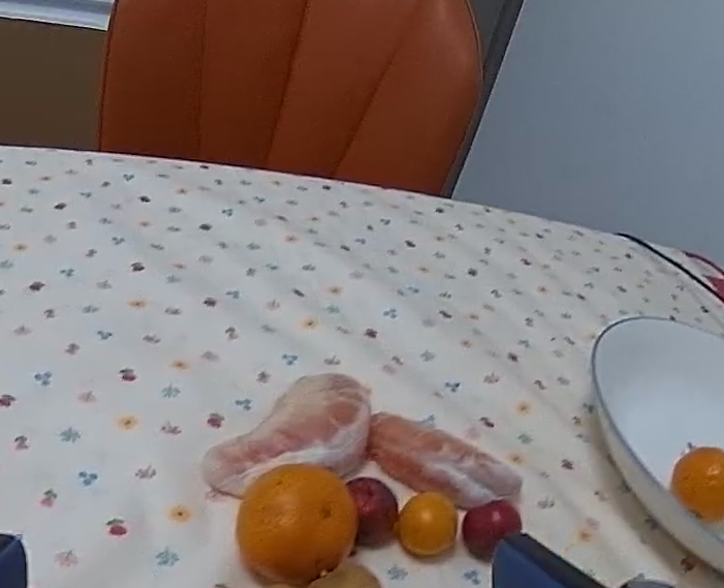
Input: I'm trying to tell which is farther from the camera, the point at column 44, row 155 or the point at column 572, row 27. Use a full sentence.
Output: Looking at the point at column 44, row 155 and the point at column 572, row 27, the one further back is the point at column 572, row 27.
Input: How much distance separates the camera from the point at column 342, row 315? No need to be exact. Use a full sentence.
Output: The point at column 342, row 315 is at a depth of 423 millimetres.
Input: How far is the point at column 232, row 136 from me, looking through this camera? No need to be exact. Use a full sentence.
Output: The z-distance from the camera to the point at column 232, row 136 is 1022 millimetres.
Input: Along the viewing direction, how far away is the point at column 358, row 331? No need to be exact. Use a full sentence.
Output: The camera sees the point at column 358, row 331 at a depth of 414 millimetres.
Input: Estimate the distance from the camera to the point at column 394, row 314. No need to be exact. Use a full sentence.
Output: The point at column 394, row 314 lies at roughly 433 millimetres from the camera.
